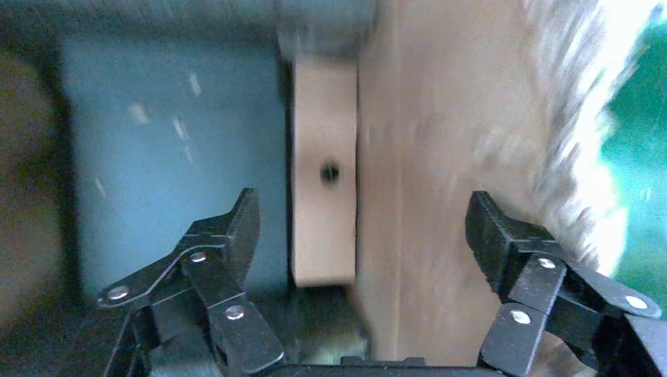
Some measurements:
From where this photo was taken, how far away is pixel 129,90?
12.6 inches.

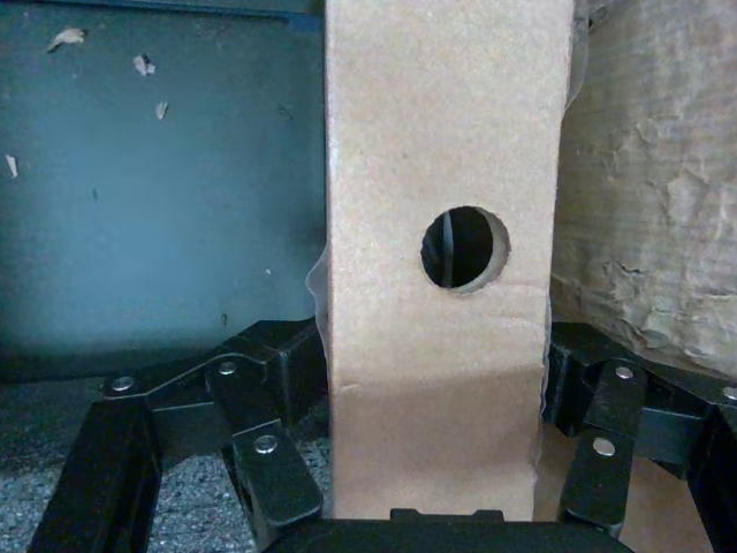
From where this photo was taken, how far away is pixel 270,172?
10.7 inches.

